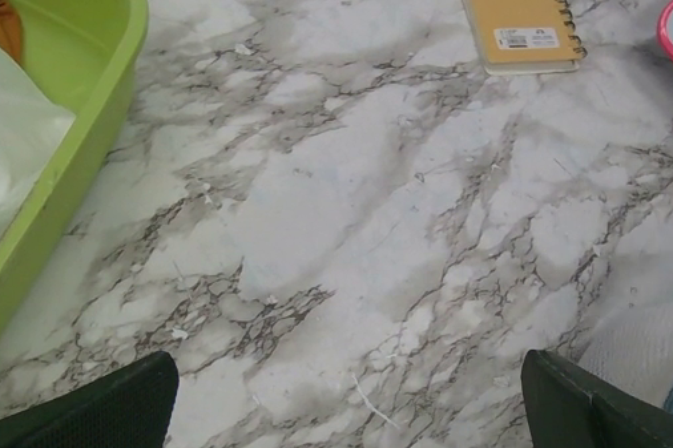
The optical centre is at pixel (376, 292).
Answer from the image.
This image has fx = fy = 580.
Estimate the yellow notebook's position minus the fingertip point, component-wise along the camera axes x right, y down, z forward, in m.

[0.125, -0.207, 0.289]

